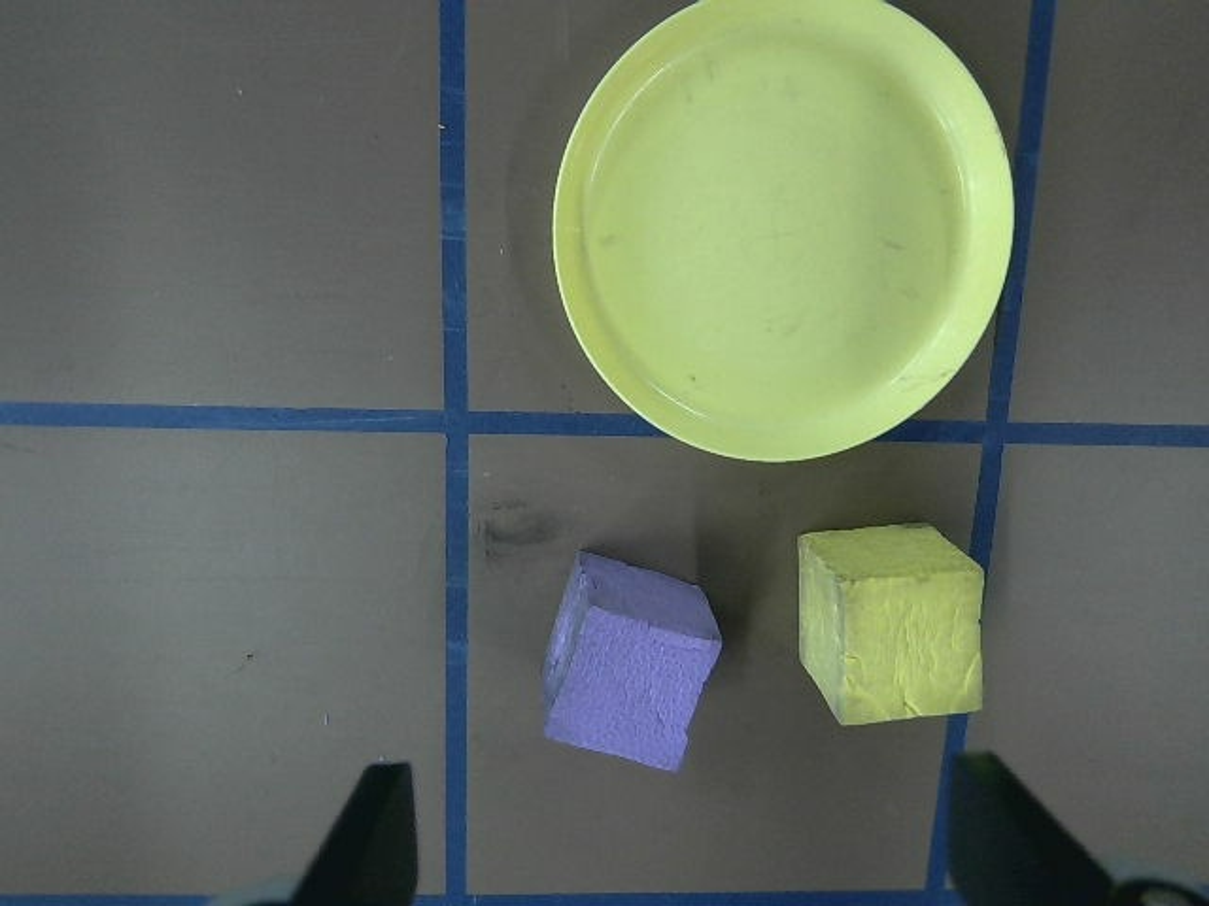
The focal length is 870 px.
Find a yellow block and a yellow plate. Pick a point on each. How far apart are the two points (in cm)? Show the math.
Yellow block: pixel (890, 623), depth ≈ 34.1 cm
Yellow plate: pixel (784, 223), depth ≈ 36.1 cm
Gap across the image ≈ 16.6 cm
Depth gap = 36.1 - 34.1 = 2.0 cm
Distance = √(gap across the image² + depth gap²) = √(16.6² + 2.0²) = 16.7 cm
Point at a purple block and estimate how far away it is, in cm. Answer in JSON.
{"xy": [630, 661], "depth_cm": 33.6}
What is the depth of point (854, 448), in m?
0.385
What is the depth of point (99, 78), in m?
0.339
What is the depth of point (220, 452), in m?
0.373
